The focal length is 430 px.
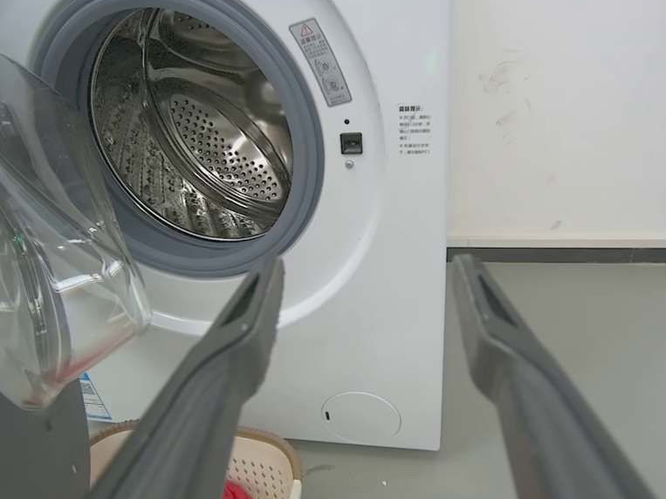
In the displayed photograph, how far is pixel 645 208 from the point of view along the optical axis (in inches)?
37.75

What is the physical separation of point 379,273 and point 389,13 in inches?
10.36

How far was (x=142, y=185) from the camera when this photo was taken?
0.791 m

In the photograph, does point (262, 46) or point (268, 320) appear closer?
point (268, 320)

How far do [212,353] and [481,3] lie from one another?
37.78 inches

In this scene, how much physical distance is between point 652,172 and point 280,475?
0.984 metres

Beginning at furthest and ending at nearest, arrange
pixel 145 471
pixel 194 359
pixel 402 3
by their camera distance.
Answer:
pixel 402 3 → pixel 194 359 → pixel 145 471

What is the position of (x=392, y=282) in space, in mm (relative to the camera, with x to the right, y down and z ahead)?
(67, 38, 493)

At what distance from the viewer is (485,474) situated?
617 millimetres

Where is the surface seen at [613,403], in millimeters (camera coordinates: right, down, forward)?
(468, 259, 690)

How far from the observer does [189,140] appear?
2.933 ft

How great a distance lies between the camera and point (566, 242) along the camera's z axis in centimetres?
102.3

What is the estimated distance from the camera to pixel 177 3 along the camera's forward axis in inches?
16.06

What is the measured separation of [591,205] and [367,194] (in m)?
0.772

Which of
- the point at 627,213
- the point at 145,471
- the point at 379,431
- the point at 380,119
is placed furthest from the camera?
the point at 627,213

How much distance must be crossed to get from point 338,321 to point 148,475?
47.9 cm

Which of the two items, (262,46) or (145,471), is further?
(262,46)

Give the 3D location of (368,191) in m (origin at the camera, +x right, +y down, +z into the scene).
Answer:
(0.038, -0.063, 0.463)

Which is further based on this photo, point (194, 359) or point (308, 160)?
point (308, 160)

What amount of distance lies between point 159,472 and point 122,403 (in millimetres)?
742

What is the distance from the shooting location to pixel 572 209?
99.5cm

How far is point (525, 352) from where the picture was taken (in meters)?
0.080

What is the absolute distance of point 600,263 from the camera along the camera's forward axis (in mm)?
1042
